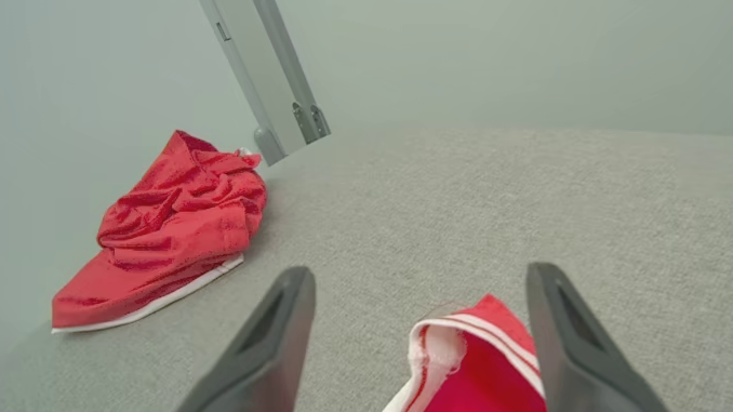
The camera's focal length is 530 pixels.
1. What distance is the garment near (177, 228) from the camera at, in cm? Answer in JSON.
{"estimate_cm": 40.8}
